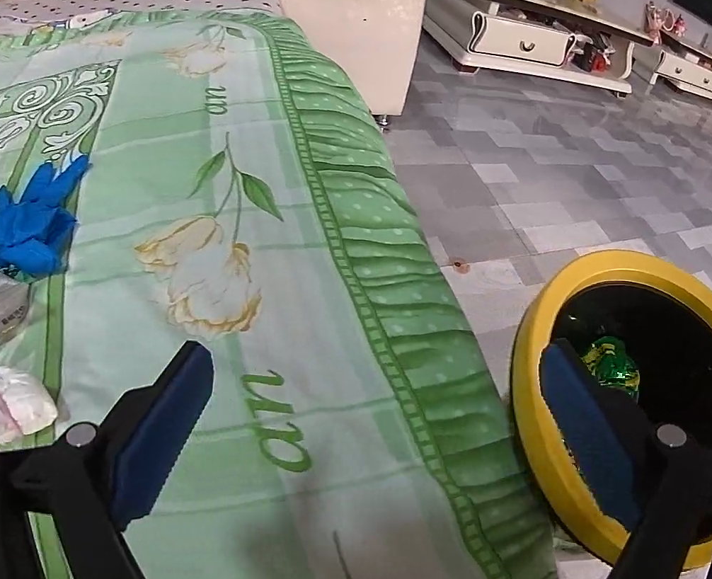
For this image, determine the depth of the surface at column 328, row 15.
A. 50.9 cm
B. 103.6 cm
B
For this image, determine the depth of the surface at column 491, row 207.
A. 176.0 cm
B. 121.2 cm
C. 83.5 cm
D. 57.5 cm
B
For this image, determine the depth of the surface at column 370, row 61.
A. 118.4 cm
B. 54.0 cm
A
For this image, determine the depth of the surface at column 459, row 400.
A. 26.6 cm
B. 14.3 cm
A
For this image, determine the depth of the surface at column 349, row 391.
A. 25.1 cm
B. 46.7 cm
A
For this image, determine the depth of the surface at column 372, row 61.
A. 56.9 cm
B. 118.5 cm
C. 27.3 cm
B
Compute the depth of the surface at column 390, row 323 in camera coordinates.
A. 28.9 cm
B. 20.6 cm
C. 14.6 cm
A
